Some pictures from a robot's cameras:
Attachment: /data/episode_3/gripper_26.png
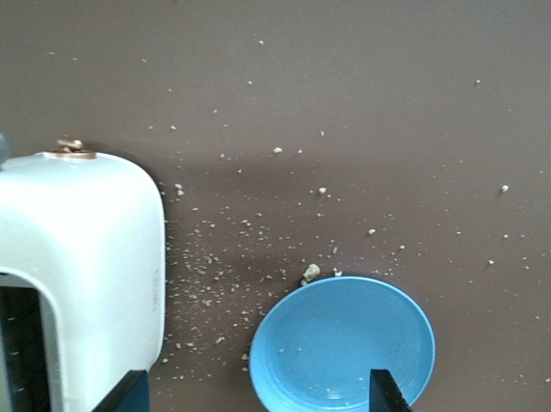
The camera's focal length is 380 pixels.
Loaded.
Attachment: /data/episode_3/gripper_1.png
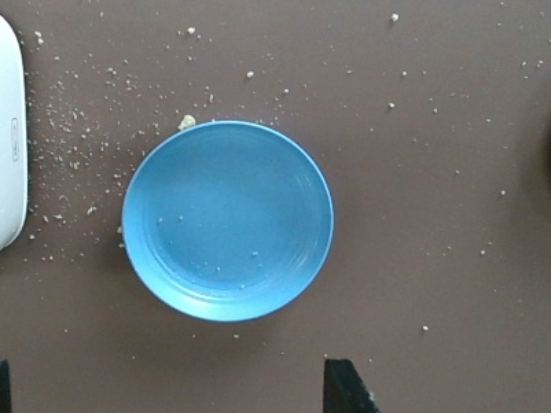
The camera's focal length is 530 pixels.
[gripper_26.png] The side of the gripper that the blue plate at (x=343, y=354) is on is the right.
